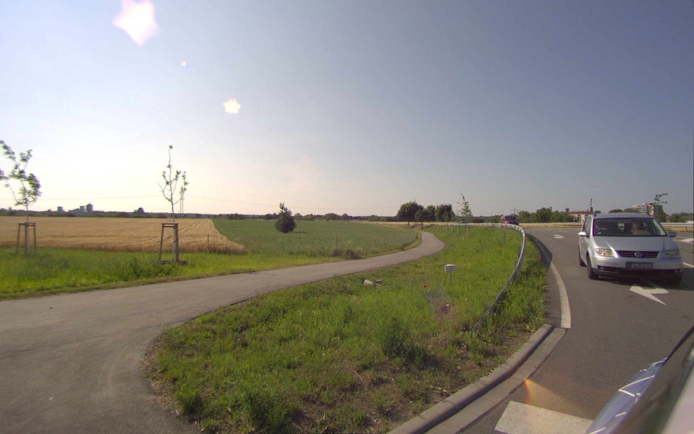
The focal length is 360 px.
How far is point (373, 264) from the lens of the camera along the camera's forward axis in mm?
16637

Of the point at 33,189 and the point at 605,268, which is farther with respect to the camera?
the point at 33,189

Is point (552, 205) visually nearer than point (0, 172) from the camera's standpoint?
No

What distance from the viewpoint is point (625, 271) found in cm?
813

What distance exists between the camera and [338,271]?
1340 centimetres

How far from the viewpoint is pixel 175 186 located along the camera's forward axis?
1574 centimetres

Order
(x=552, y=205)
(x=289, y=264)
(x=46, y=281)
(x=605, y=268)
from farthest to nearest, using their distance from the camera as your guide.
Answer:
1. (x=552, y=205)
2. (x=289, y=264)
3. (x=46, y=281)
4. (x=605, y=268)

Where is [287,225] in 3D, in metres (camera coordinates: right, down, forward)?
(-12.16, 2.71, 78.91)

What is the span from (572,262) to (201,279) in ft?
39.4

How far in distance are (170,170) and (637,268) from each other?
1662 centimetres

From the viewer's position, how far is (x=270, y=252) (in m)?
21.5

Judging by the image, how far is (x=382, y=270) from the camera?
47.1 ft

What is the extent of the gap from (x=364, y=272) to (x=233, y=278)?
4743 millimetres

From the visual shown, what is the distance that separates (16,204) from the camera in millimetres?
18992

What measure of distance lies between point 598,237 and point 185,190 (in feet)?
50.1

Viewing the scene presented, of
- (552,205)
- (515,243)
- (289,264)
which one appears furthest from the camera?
(552,205)

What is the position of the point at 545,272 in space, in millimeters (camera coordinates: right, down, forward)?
(5459, 1549, 9654)

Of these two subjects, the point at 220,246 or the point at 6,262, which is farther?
the point at 220,246

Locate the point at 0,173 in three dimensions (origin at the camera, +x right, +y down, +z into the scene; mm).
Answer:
(-17381, -1901, 18217)

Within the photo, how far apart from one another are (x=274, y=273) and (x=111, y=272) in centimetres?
489

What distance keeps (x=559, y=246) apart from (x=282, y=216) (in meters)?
66.6

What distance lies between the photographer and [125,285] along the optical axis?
9858 millimetres

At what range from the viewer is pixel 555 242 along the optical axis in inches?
783
